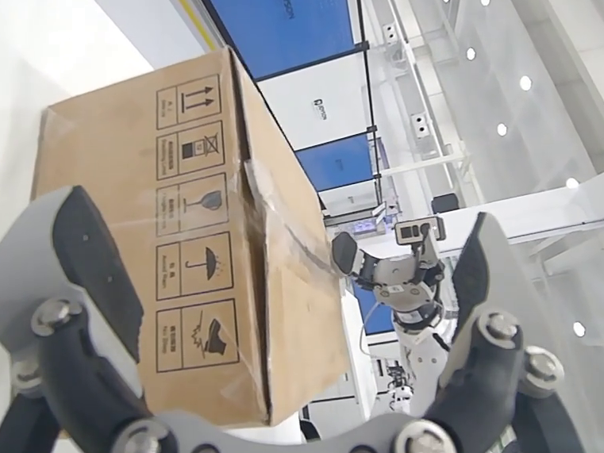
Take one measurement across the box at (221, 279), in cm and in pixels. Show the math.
True span ≈ 25.0 cm
Edge pixels: (114, 85), (294, 412)
Apparent span = √((294 - 114)² + (412 - 85)²) = 373 px
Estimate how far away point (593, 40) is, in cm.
488.6
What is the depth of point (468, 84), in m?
6.96
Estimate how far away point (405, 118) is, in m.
6.96
